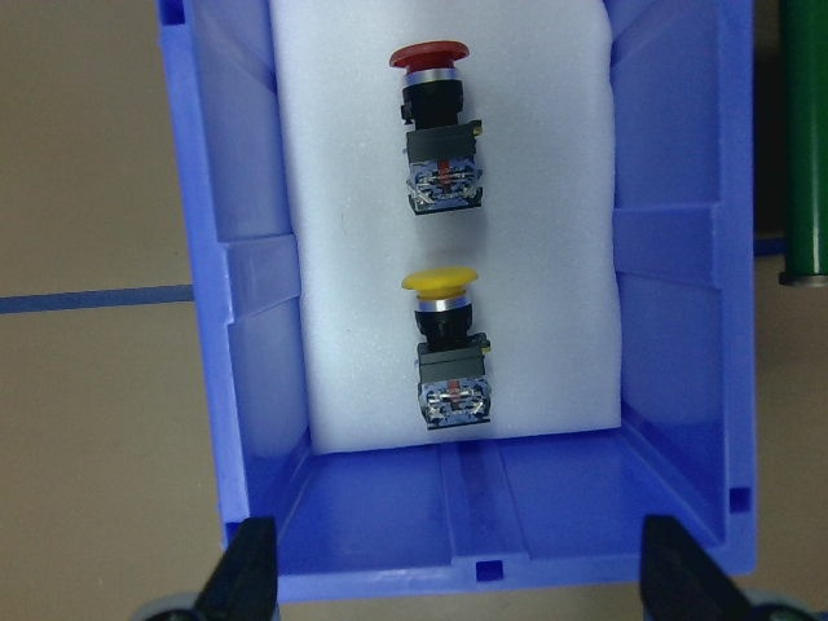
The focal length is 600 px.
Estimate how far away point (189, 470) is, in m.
0.372
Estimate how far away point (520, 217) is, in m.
0.318
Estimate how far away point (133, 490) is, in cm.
37.5
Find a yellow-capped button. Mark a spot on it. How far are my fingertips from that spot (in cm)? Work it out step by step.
Where the fingertips would meet: at (463, 528), depth ≈ 16.0 cm
Yellow-capped button: at (441, 283), depth ≈ 28.7 cm
Forward = object depth - fingertip depth = 28.7 - 16.0 = 12.7 cm
Right of the fingertips ≈ -0.1 cm
Down from the fingertips ≈ -7.1 cm
Total distance = √(forward² + right² + down²) = √(12.7² + (-0.1)² + (-7.1)²) = 14.6 cm
